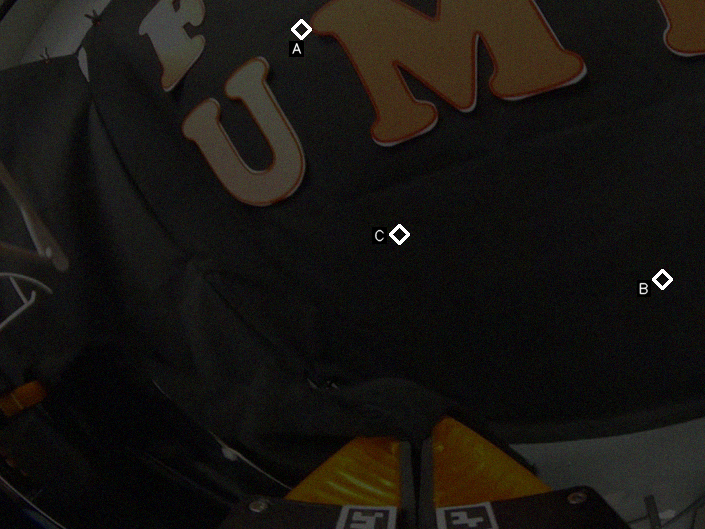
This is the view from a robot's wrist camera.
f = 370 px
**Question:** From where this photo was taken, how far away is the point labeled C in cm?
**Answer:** 67.3

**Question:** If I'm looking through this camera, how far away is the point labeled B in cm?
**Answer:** 48.1

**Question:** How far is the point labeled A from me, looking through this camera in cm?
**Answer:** 52.5

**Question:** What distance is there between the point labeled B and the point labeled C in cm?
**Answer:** 53.2

